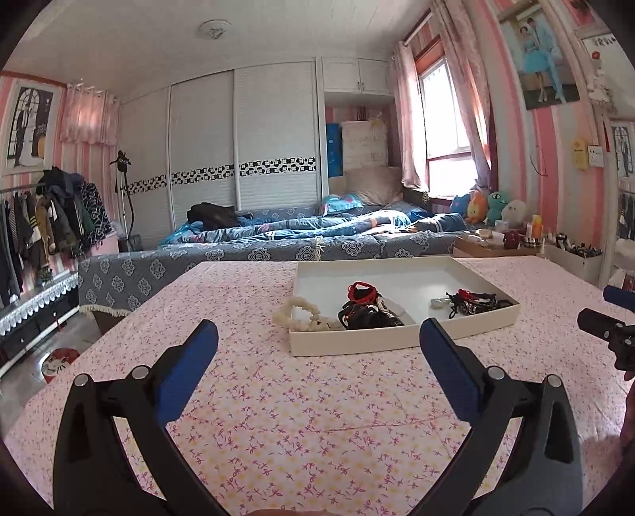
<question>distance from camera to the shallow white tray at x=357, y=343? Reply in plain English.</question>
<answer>The z-distance from the camera to the shallow white tray at x=357, y=343 is 26 cm.</answer>
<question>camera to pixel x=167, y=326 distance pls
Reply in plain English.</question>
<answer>Judging by eye, pixel x=167, y=326 is 31 cm from the camera.</answer>
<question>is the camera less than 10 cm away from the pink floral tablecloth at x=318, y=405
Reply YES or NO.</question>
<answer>NO.</answer>
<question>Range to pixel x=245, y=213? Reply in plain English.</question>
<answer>The camera is separated from pixel x=245, y=213 by 267 cm.</answer>
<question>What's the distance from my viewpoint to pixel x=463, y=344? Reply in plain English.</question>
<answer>The estimated depth of pixel x=463, y=344 from the camera is 25 cm.</answer>
